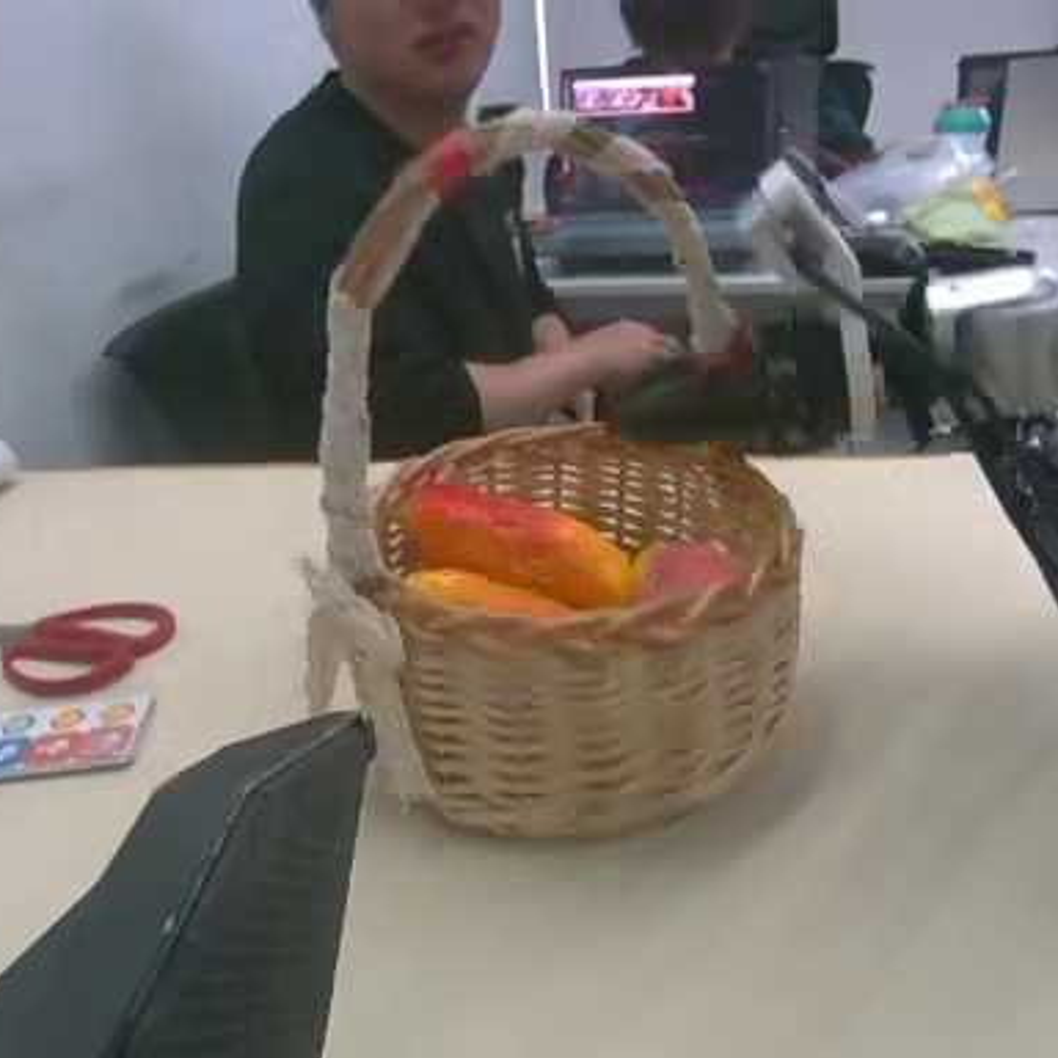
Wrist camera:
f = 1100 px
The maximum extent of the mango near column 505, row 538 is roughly 10.2 cm.
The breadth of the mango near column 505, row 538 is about 3.5 cm.
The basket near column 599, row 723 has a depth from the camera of 38.4 cm.
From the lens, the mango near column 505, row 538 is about 45.8 cm away.
